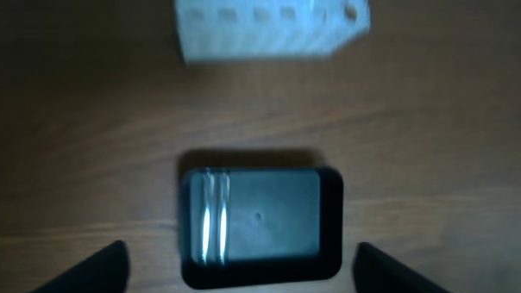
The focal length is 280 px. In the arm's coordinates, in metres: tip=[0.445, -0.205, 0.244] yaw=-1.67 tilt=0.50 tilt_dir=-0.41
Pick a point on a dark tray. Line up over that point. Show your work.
Dark tray: pixel (260, 214)
Going straight down, the gripper lands at: (209, 188)
Error right in the image: about 0.065 m
Error up in the image: about -0.032 m
Image right, in the arm's axes = (cos(yaw), sin(yaw)) = (cos(-1.67), sin(-1.67)) = (-0.099, -0.995)
Image up, in the arm's axes = (-sin(yaw), cos(yaw)) = (0.995, -0.099)
Move = error right * image right + error up * image up = 0.065 * (-0.099, -0.995) + (-0.032) * (0.995, -0.099) = (-0.038, -0.062) m
Target = tip + move = (0.445, -0.205) + (-0.038, -0.062) = (0.407, -0.267) m
Distance to move = sqrt((-0.038)^2 + (-0.062)^2) = 0.073 m
Lined up to begin with (within 0.02 m)? 0.073 >= 0.02, so no
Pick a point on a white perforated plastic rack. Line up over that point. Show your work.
White perforated plastic rack: pixel (230, 29)
Going straight down, the gripper lands at: (209, 188)
Error right in the image: about 0.011 m
Error up in the image: about 0.158 m
Image right, in the arm's axes = (cos(yaw), sin(yaw)) = (cos(-1.67), sin(-1.67)) = (-0.099, -0.995)
Image up, in the arm's axes = (-sin(yaw), cos(yaw)) = (0.995, -0.099)
Move = error right * image right + error up * image up = 0.011 * (-0.099, -0.995) + 0.158 * (0.995, -0.099) = (0.156, -0.027) m
Target = tip + move = (0.445, -0.205) + (0.156, -0.027) = (0.601, -0.232) m
Distance to move = sqrt(0.156^2 + (-0.027)^2) = 0.158 m
Lined up to begin with (within 0.02 m)? 0.158 >= 0.02, so no
